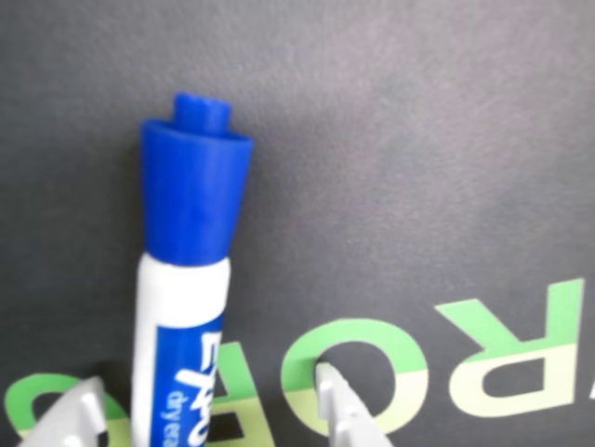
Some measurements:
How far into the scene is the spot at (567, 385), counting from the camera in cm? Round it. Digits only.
9

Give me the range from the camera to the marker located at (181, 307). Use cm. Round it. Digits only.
6

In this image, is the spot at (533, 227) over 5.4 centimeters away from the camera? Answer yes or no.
yes

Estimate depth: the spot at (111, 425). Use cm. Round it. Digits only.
9

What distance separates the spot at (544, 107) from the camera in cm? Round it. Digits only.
6

